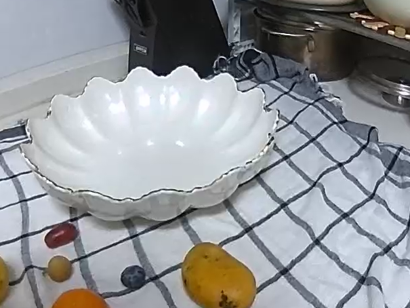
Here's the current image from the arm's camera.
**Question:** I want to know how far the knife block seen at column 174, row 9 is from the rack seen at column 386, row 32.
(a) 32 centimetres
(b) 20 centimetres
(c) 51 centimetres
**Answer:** a

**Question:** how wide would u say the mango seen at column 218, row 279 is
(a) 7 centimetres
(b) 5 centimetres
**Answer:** b

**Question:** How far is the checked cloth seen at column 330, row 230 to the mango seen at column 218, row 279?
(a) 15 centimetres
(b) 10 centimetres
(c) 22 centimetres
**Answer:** a

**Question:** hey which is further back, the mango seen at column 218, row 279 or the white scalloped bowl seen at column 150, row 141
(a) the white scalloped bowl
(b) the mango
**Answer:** a

